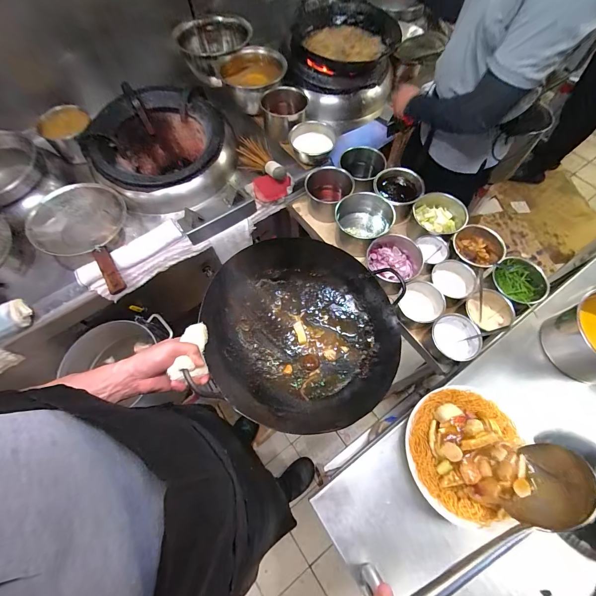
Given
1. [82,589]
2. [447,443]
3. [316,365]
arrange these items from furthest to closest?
[316,365] > [447,443] > [82,589]

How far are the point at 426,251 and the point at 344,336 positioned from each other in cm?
38.3

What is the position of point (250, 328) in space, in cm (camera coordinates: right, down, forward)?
(-11.0, 7.0, 67.0)

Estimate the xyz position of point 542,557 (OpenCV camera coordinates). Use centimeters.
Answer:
(45.4, 48.2, 53.5)

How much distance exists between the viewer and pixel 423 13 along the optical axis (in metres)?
1.344

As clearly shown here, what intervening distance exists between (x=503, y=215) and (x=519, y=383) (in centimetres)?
154.0

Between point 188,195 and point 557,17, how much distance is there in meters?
1.037

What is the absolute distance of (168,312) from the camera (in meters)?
1.084

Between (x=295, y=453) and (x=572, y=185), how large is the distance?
2.404m

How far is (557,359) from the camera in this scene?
662mm

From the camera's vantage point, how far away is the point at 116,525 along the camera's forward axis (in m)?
0.234

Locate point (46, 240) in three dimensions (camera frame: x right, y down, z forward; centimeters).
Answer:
(-78.2, -18.0, 89.7)

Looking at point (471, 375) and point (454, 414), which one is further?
point (471, 375)

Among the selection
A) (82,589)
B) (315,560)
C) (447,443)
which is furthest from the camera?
(315,560)

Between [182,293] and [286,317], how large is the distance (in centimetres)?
53.7

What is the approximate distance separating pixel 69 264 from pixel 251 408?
0.844m

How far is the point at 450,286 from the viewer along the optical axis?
0.798 m

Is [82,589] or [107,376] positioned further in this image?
[107,376]

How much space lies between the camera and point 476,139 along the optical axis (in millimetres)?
860

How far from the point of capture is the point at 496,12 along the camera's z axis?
64.9 centimetres

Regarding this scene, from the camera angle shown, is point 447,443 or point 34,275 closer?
point 447,443

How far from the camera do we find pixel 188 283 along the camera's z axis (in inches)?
41.66

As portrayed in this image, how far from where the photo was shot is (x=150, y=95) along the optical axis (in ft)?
3.556
